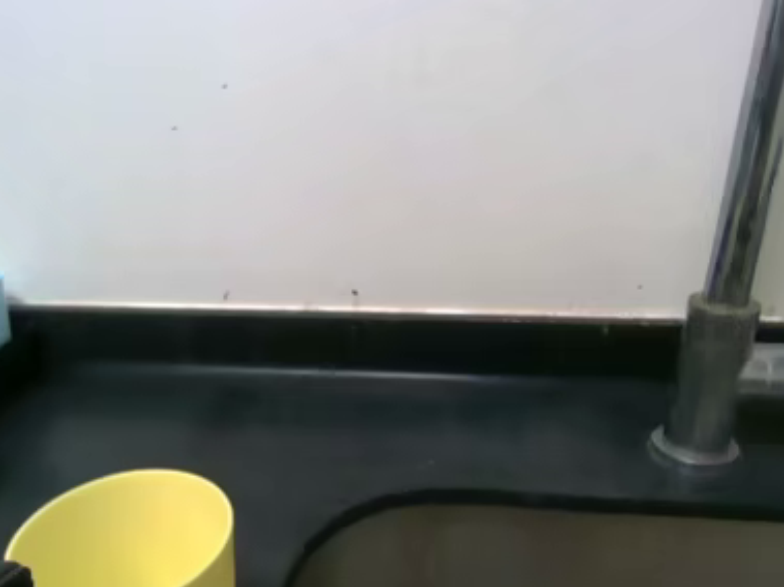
does the gripper need to shift right to line up with the faucet @ column 741, row 246
Write 1 for yes and 0 for no. Answer: 1
remaining gripper advance to the faucet @ column 741, row 246? Answer: 267 millimetres
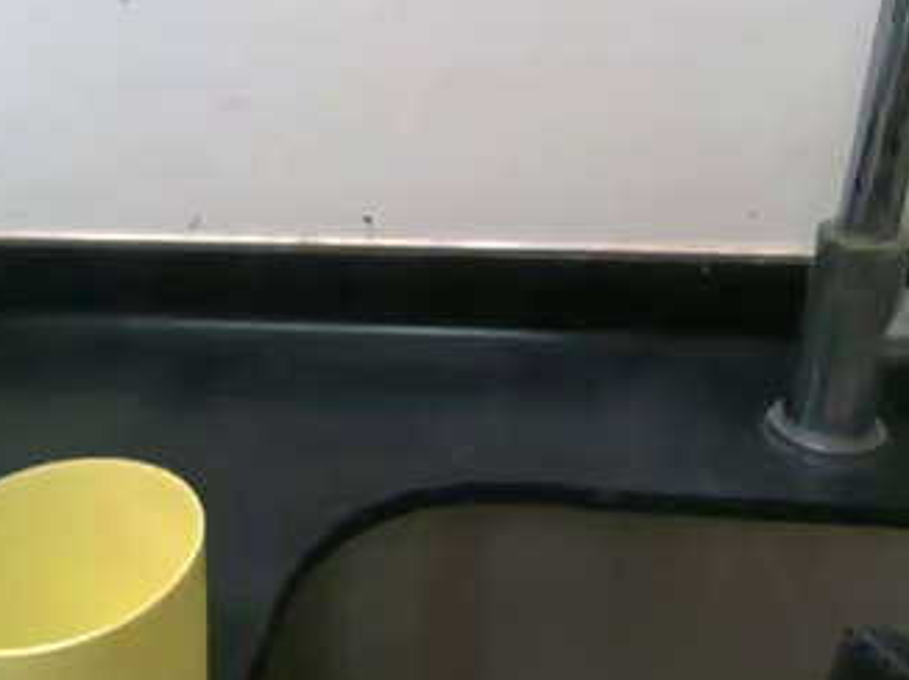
does the gripper need to shift right to line up with the tall metal tap @ column 888, row 129
Write 1 for yes and 0 for no. Answer: 1
remaining gripper advance to the tall metal tap @ column 888, row 129? Answer: 268 millimetres
